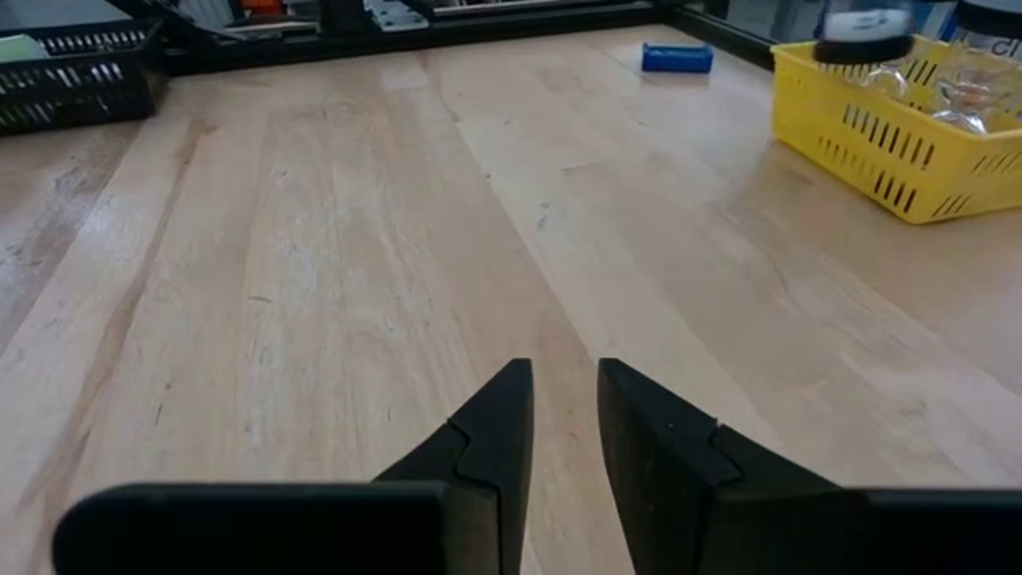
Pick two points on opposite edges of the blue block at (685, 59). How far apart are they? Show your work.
Physical size ≈ 6.2 cm
Opposite edges: (642, 59), (713, 59)
Apparent size = 713 - 642 = 71 px
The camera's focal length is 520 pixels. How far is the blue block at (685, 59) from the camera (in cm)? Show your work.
Distance from the camera = focal length * physical size / apparent size = 520 * 6.2 / 71 = 45.4 cm
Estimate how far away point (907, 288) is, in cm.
24.0
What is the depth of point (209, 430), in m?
0.19
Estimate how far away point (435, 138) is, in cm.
37.6
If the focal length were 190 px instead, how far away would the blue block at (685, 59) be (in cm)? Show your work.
Distance from the camera = focal length * physical size / apparent size = 190 * 6.2 / 71 = 16.6 cm
